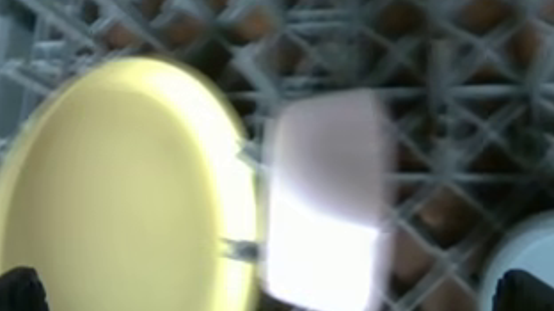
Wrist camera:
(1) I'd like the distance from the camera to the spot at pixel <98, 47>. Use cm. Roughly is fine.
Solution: It's 44 centimeters away.
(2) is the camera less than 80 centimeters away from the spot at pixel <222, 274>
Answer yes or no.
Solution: yes
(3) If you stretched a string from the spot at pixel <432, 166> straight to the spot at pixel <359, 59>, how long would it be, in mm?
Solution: Somewhere around 85 millimeters.
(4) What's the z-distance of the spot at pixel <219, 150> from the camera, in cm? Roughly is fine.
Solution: It's about 34 centimeters away.
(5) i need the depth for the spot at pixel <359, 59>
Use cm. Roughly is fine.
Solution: It's roughly 39 centimeters from the lens.
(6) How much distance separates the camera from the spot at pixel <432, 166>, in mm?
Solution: Close to 362 millimeters.
